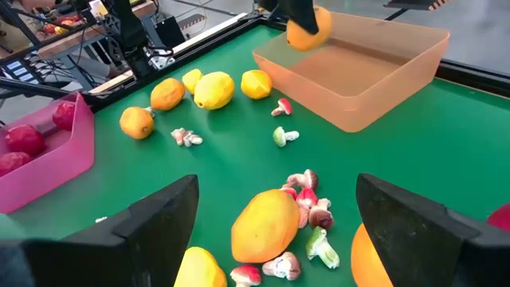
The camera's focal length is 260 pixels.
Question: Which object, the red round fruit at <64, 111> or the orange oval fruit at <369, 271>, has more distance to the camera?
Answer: the red round fruit

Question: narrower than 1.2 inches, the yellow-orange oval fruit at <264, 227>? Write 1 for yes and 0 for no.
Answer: 0

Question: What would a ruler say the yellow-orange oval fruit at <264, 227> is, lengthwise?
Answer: 3.0 inches

